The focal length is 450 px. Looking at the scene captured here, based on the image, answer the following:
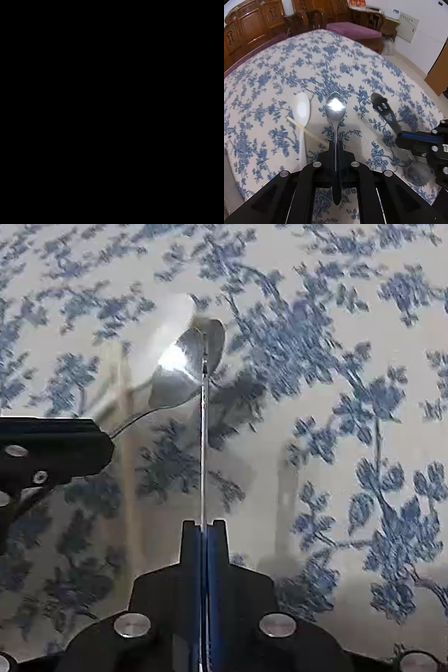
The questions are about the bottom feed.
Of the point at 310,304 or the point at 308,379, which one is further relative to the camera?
the point at 310,304

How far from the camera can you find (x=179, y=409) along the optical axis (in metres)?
0.238

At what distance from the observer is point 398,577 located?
0.165 m

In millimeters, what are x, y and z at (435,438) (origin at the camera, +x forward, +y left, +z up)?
(194, -98, 4)

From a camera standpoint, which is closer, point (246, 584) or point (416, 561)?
point (246, 584)

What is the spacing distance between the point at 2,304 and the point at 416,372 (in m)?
0.340

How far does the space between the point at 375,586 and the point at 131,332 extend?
0.213 meters

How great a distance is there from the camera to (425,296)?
0.809ft

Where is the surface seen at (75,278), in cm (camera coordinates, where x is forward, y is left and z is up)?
(34.5, 12.4, 14.2)

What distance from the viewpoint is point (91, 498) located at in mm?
217

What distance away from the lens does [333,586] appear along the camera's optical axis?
0.552 ft

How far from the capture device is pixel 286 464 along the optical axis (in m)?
0.205

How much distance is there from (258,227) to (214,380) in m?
0.166

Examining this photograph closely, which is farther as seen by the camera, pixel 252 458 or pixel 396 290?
pixel 396 290

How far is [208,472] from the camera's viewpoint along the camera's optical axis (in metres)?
0.211

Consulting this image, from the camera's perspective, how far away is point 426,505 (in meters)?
0.177

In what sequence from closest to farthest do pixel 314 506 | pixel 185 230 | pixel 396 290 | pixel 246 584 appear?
1. pixel 246 584
2. pixel 314 506
3. pixel 396 290
4. pixel 185 230

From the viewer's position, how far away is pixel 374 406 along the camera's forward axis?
8.31 inches

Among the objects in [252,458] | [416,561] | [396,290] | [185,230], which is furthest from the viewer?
[185,230]

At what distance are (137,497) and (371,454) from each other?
0.363 feet

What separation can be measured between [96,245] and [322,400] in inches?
10.95

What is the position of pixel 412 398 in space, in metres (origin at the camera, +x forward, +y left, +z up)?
(0.209, -0.094, 0.024)

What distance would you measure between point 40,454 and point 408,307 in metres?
0.218
